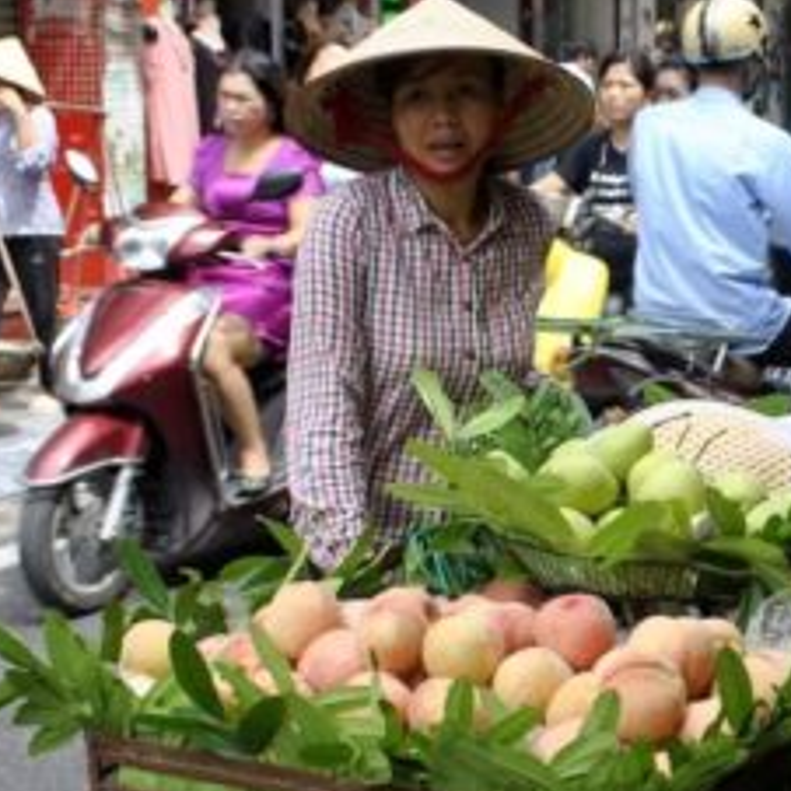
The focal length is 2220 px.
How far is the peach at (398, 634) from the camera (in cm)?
267.4
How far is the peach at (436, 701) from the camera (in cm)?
254.7
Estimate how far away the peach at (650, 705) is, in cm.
252.5
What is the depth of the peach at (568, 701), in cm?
255.9
